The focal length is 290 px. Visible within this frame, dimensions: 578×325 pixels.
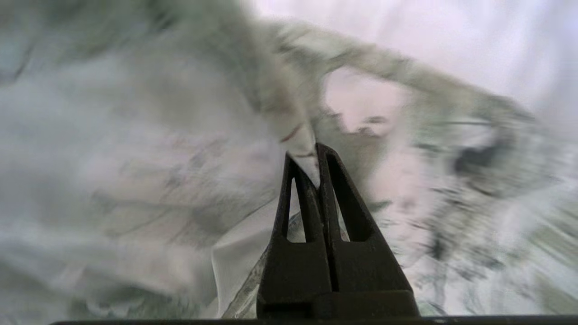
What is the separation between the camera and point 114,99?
0.507ft

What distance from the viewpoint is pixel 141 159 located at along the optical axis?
156 mm
